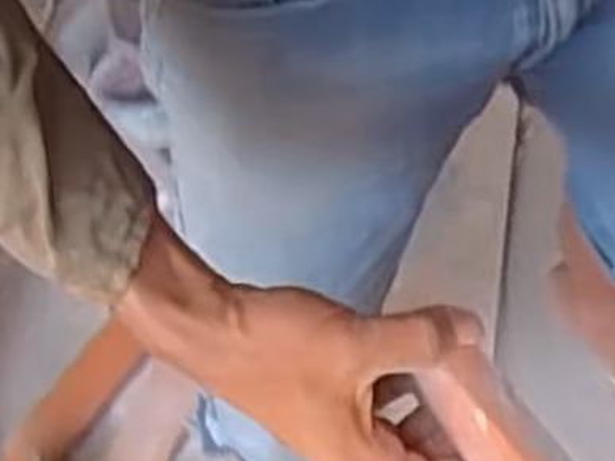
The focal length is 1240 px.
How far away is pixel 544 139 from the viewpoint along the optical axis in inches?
57.92

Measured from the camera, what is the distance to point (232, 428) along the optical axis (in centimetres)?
92.6

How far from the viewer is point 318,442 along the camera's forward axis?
1.694ft

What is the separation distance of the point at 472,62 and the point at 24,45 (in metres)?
0.253

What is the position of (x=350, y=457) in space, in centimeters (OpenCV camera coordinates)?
(1.8, 9.5, 51.8)

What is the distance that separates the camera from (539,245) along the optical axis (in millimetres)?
1441

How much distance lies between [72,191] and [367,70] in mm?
201

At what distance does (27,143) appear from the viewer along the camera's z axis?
1.613 ft

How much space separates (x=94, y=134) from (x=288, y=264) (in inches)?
9.42

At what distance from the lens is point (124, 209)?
1.691 feet

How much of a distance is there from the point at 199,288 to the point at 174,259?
1.6 cm

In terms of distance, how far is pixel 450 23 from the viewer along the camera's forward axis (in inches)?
24.96

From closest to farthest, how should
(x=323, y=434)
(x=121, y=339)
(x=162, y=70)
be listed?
(x=323, y=434) < (x=162, y=70) < (x=121, y=339)

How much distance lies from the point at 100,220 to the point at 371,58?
195 mm

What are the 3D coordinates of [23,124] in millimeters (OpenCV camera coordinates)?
(-114, -43, 491)

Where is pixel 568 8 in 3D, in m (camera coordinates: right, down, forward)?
(0.129, -0.110, 0.641)

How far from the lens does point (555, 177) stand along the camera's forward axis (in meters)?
1.467

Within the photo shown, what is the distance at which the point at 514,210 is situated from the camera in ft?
4.765

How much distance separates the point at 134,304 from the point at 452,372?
133 millimetres

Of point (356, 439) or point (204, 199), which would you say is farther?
point (204, 199)

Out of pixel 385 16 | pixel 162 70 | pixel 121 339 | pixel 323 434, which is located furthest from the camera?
pixel 121 339

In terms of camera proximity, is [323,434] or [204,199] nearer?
[323,434]
